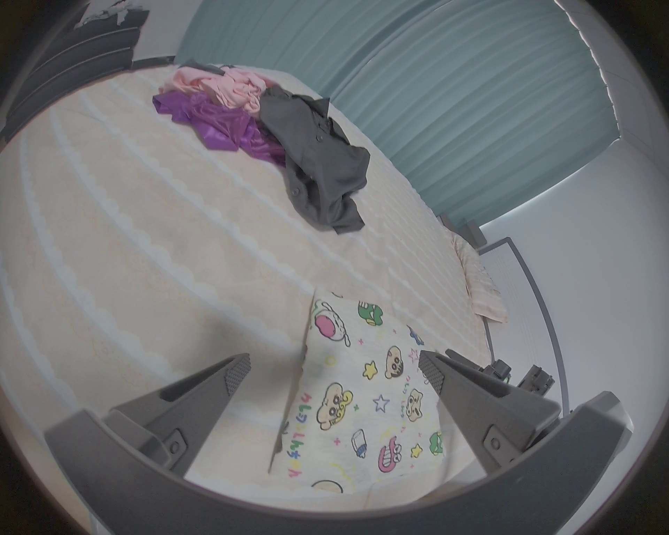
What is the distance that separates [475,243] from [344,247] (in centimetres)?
166.0

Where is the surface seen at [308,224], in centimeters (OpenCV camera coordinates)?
(-3.8, -6.8, 27.7)

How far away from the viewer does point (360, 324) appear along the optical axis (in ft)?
0.73

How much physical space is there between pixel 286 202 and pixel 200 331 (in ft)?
0.69

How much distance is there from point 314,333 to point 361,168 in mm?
327

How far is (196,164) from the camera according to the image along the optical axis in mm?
185

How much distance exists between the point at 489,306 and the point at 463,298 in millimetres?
319

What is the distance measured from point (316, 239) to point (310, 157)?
0.12 metres

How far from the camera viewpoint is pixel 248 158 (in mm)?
253

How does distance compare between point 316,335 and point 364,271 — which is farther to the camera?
point 364,271

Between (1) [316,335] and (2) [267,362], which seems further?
(1) [316,335]

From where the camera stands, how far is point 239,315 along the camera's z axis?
0.526 ft

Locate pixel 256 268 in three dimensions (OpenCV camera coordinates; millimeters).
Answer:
(-85, 0, 193)

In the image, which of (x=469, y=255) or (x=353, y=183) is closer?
(x=353, y=183)

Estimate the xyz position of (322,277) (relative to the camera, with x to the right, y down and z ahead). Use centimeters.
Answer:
(-1.5, 1.4, 25.1)

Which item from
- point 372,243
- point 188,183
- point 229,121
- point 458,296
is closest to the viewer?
point 188,183

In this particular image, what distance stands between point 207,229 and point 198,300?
7.9 centimetres

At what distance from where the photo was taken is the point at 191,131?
19.4cm

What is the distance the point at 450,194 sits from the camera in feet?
4.37

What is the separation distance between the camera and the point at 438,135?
101.6cm

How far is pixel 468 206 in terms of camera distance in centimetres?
136.4

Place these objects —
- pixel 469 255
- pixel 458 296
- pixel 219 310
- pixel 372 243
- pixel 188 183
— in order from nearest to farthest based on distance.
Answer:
pixel 219 310 < pixel 188 183 < pixel 372 243 < pixel 458 296 < pixel 469 255

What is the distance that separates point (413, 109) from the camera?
3.046 ft
